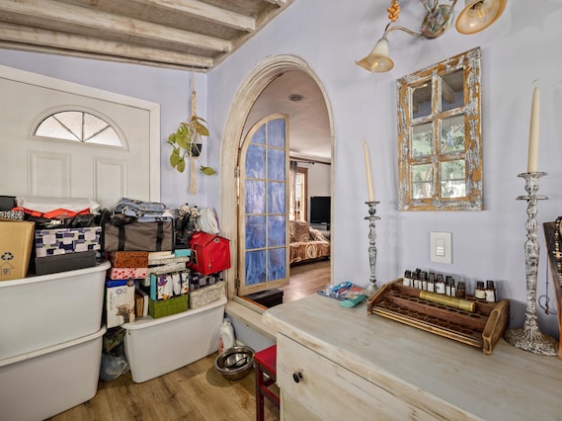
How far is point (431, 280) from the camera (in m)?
1.03
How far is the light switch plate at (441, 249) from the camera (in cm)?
110.4
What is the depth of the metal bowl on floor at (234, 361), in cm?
201.8
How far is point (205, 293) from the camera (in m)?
2.15
